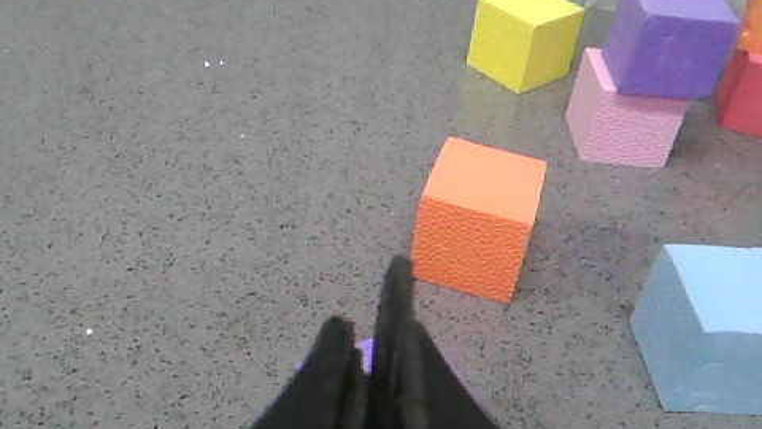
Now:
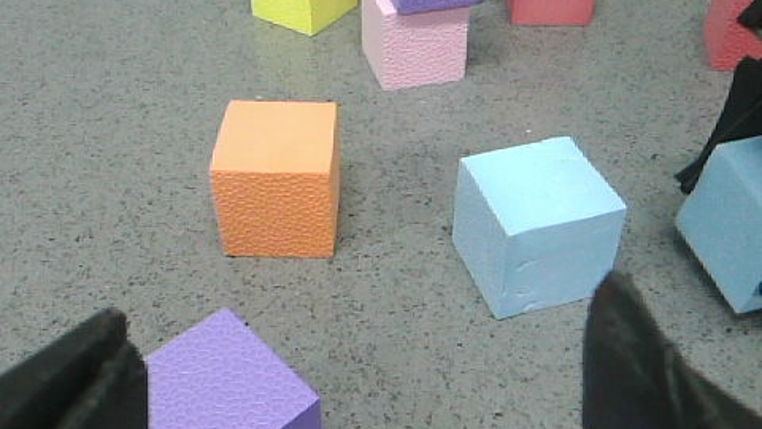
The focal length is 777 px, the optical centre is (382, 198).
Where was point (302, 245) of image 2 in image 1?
[483, 285]
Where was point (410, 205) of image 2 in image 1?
[591, 276]
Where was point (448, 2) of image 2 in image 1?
[670, 92]
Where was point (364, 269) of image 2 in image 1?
[537, 324]
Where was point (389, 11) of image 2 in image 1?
[609, 88]
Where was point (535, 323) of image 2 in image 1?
[703, 425]
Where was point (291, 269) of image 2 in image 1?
[468, 305]
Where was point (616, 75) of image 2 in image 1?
out of view
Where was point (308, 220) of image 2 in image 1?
[498, 263]
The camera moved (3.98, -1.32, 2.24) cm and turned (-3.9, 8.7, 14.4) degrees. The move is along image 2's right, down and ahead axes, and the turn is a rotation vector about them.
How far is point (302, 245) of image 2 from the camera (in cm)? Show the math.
Match in image 1: (483, 285)
Lens distortion: small
Without the rotation = (483, 285) rotated by (3.9, -8.7, -14.4) degrees = (377, 219)
Disparity in x = 377 - 302 = 75 px
Pixels from centre = 377 - 382 = -5 px
Depth = (focal length * move right - pixels from centre * move ahead) / disparity = (777 * 3.98 - (-5) * 2.24) / 75 = (3092.46 - (-11.2)) / 75 = 3103.66 / 75 = 41.4 cm
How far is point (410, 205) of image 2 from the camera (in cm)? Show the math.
Match in image 1: (591, 276)
Lens distortion: small
Without the rotation = (591, 276) rotated by (3.9, -8.7, -14.4) degrees = (475, 184)
Disparity in x = 475 - 410 = 65 px
Pixels from centre = 475 - 382 = 93 px
Depth = (focal length * move right - pixels from centre * move ahead) / disparity = (777 * 3.98 - 93 * 2.24) / 65 = (3092.46 - 208.32) / 65 = 2884.14 / 65 = 44.4 cm
